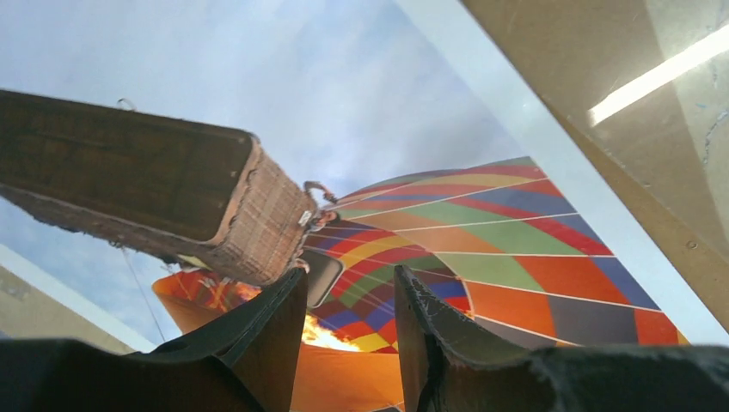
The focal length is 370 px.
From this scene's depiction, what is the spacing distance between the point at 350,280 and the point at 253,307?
0.392 ft

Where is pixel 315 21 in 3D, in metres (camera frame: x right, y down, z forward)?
(-0.023, -0.078, 0.153)

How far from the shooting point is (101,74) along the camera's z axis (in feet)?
0.572

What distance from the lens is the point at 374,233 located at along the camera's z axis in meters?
0.198

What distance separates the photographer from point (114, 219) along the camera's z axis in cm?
21.1

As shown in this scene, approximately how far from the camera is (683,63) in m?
0.143

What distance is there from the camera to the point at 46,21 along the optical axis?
16.6 cm

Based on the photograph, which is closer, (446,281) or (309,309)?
(446,281)

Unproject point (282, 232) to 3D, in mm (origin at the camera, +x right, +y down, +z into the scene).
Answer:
(-49, 12, 204)

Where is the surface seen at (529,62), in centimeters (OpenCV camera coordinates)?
(6.5, -6.0, 15.0)

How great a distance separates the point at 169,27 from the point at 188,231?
0.348 feet

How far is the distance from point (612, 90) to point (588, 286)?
10.2 cm

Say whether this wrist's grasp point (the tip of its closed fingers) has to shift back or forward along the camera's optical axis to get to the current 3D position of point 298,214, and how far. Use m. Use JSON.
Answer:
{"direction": "forward", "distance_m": 0.050}

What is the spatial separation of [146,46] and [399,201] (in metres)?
0.137

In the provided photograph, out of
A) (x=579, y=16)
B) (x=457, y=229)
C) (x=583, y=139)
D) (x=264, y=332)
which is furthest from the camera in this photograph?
(x=457, y=229)

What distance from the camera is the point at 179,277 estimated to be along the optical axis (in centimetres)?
23.0

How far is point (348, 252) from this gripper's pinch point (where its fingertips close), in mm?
58

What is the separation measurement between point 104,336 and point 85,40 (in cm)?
21.2

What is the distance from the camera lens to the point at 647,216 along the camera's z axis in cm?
17.4

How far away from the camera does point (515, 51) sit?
0.149 meters

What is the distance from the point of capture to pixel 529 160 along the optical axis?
0.553ft

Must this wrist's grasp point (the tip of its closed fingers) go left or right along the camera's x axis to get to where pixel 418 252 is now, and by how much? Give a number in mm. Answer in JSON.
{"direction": "right", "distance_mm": 34}

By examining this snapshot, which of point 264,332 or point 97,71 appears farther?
point 97,71

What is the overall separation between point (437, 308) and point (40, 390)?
8.0 cm

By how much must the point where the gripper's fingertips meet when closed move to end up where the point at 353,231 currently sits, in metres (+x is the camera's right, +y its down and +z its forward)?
(-0.001, -0.013, 0.051)

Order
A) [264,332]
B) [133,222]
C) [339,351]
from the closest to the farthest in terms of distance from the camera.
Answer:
[264,332]
[133,222]
[339,351]

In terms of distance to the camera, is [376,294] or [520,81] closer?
[520,81]
